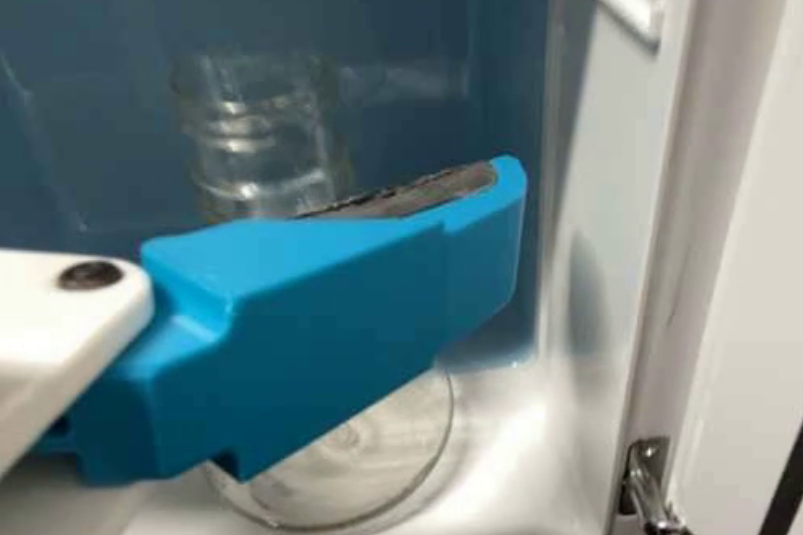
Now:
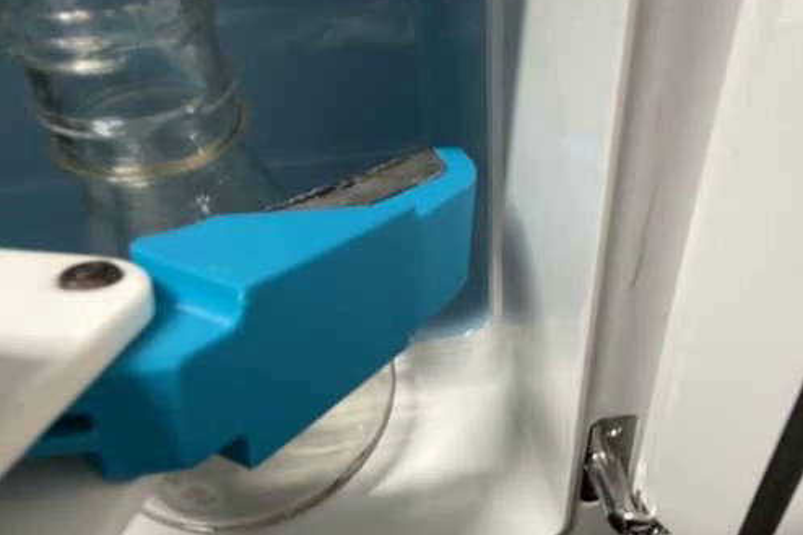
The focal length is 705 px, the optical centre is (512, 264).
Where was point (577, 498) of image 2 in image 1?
[616, 511]
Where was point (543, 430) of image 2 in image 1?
[585, 450]
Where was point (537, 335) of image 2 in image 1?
[581, 368]
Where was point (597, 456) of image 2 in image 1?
[634, 473]
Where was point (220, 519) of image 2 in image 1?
[303, 521]
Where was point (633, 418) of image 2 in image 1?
[666, 440]
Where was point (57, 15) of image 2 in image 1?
[222, 104]
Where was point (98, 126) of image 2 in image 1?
[245, 190]
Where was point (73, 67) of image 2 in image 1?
[229, 143]
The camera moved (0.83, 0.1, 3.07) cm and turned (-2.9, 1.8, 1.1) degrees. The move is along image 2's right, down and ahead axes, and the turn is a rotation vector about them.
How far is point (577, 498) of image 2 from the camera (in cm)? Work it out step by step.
Same point in image 1: (616, 511)
Lens distortion: small
With the camera's turn undone = (616, 511) rotated by (2.9, -1.8, -1.1) degrees = (596, 469)
Shift in y = 469 − 498 = -29 px
Pixels from centre = 469 − 264 = 205 px
Depth = (focal length × move down − pixels from centre × move ahead) / shift = (705 × 0.1 − 205 × 3.07) / (-29) = (70.5 − 629.35) / (-29) = -558.85 / (-29) = 19.3 cm
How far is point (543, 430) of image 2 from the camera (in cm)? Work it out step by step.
Same point in image 1: (585, 450)
Lens distortion: small
With the camera's turn undone = (585, 450) rotated by (2.9, -1.8, -1.1) degrees = (565, 411)
Shift in x = 565 − 543 = 22 px
Pixels from centre = 565 − 512 = 53 px
Depth = (focal length × move right − pixels from centre × move ahead) / shift = (705 × 0.83 − 53 × 3.07) / 22 = (585.15 − 162.71) / 22 = 422.44 / 22 = 19.2 cm
